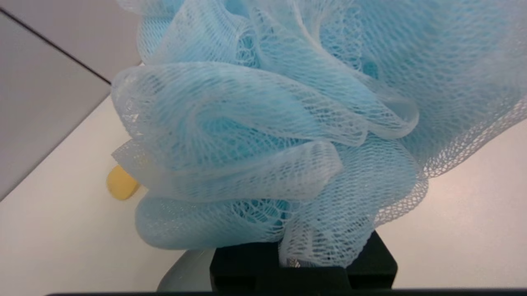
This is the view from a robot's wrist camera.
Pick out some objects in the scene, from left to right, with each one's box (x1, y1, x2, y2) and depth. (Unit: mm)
gray object: [0, 14, 109, 201]; 292 mm
gray object: [0, 0, 140, 80]; 291 mm
yellow round object: [106, 165, 140, 200]; 330 mm

